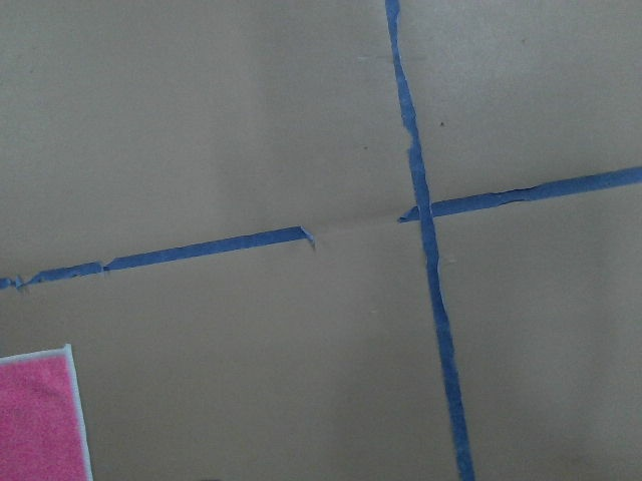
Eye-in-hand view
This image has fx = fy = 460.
Give the depth of the point at (185, 195) relative to the camera.
37.5 cm

How far apart are the point at (153, 62) and the point at (121, 336) in real space, point to point?
23.1 cm

How much distance separates the camera from the point at (64, 145)?
41.0 cm

Looking at this photo, what's the depth of the point at (605, 37)?
29.7 cm

Less than 20 cm from the camera: is that where the point at (352, 180) is?
Nope

The point at (153, 62) and the point at (368, 115): which one is nearer to the camera?
The point at (368, 115)

What depth would a depth sensor at the camera report for the point at (121, 336)?
38.7 cm

